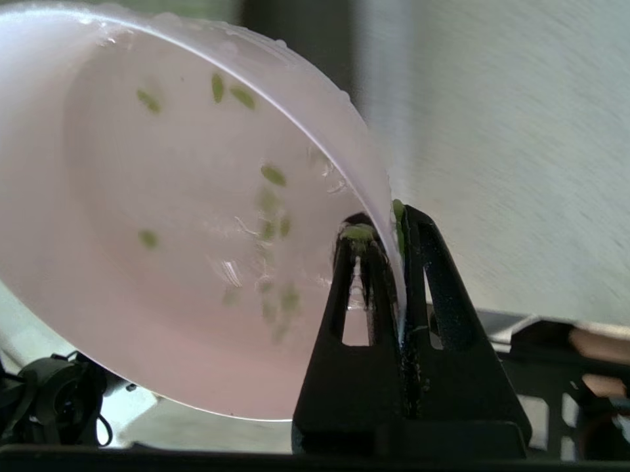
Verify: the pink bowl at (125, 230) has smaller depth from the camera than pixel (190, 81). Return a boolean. False
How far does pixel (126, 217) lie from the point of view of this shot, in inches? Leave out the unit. 6.1
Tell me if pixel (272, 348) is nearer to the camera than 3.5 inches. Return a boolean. False
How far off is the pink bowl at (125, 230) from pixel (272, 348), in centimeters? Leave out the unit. 6.7
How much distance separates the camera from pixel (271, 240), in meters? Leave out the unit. 0.160
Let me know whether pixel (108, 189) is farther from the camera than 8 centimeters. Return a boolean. True
